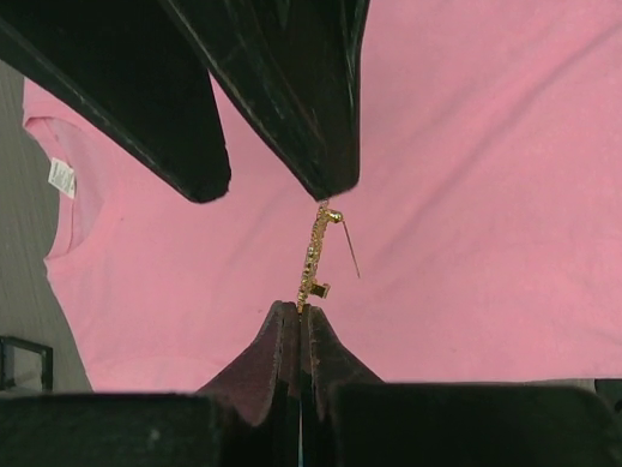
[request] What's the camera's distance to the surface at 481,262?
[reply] 379 millimeters.
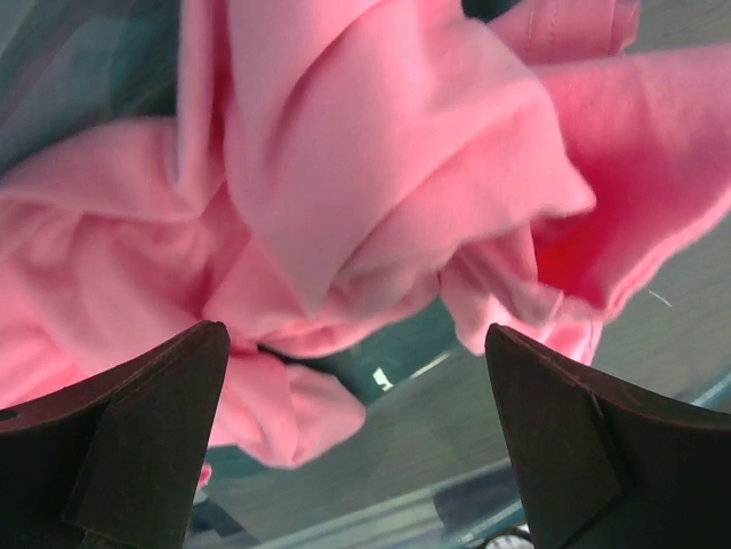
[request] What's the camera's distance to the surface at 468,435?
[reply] 307 millimeters.
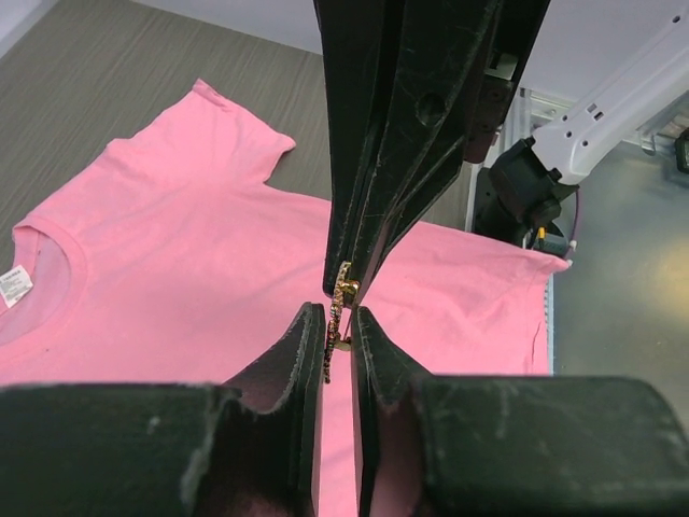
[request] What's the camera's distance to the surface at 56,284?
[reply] 461 millimeters.
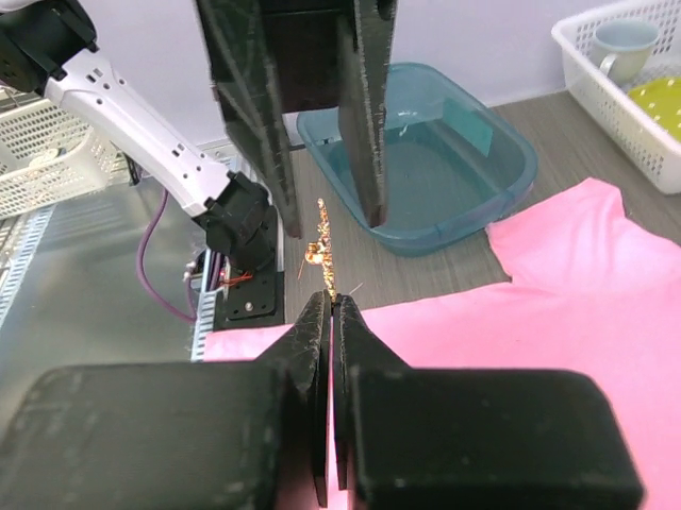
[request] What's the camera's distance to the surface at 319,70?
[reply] 197 millimeters.
